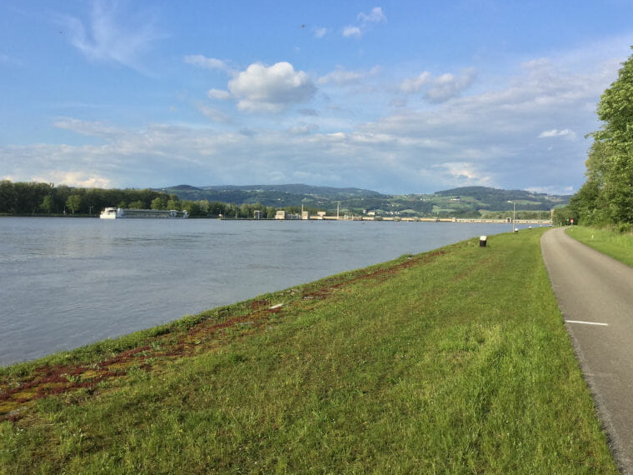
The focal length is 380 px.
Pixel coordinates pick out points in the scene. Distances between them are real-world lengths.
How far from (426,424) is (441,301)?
7.95 metres

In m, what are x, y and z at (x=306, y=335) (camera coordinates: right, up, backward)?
(-0.22, -2.29, -8.91)

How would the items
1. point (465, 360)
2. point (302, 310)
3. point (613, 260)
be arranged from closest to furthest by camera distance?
point (465, 360) < point (302, 310) < point (613, 260)

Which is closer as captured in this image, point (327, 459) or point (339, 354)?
point (327, 459)

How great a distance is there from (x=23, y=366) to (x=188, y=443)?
5.81 meters

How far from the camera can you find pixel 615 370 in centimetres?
679

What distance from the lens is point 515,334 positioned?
850cm

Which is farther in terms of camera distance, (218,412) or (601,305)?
(601,305)

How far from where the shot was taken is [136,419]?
5229 mm

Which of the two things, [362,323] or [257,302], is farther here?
[257,302]

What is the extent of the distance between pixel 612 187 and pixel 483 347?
38495 mm

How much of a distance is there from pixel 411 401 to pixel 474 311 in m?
6.35

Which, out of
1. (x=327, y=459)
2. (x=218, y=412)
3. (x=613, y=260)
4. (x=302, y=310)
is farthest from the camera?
(x=613, y=260)

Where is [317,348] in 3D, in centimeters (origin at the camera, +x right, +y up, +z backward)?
(3, -231, -789)

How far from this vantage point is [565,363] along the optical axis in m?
6.94

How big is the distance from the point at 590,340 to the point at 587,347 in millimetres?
723

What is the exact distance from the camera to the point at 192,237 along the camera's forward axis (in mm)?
62858

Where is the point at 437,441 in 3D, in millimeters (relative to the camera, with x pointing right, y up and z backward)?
(1455, -2445, -4541)

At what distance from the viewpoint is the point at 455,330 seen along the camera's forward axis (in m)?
8.96

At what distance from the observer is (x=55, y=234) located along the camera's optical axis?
209ft

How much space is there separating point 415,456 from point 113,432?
3.81 metres

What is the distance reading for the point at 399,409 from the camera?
5298 millimetres

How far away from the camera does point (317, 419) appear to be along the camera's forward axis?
5018mm
